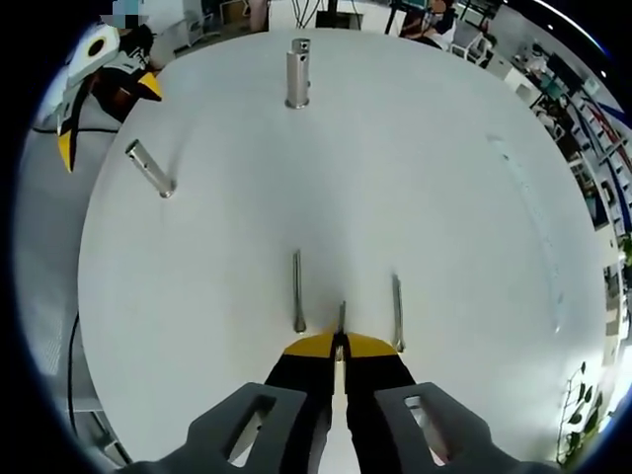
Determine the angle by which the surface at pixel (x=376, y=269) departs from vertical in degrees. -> 90°
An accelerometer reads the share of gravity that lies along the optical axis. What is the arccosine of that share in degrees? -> 20°
